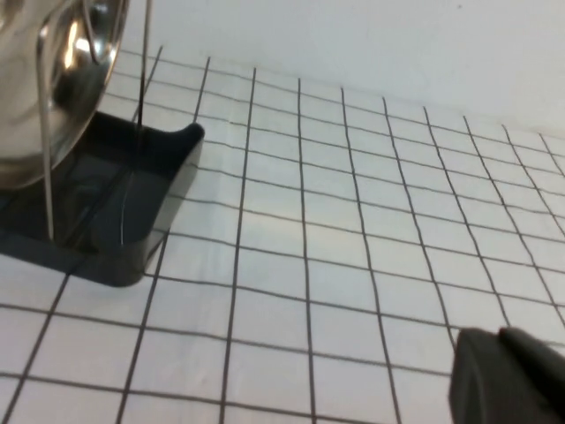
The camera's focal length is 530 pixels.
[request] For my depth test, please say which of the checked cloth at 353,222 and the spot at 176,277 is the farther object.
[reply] That's the checked cloth at 353,222.
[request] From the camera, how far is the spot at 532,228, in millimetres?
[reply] Around 485 millimetres.
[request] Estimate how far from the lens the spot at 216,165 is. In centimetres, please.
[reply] That's 43.4 centimetres.
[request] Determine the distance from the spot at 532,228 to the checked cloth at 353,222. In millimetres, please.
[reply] Around 181 millimetres.
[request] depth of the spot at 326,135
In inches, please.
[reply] I'd estimate 20.4 inches.
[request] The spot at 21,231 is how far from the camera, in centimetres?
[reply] About 32.6 centimetres.
